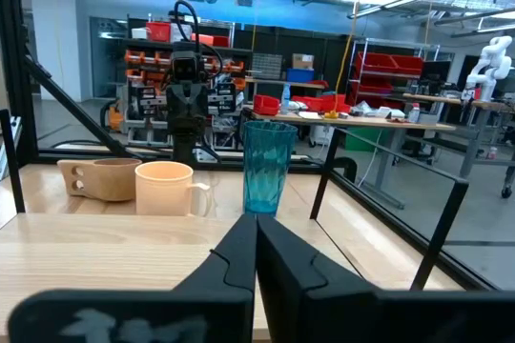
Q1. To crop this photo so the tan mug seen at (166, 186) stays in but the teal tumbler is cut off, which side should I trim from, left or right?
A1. right

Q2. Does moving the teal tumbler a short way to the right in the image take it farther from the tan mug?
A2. yes

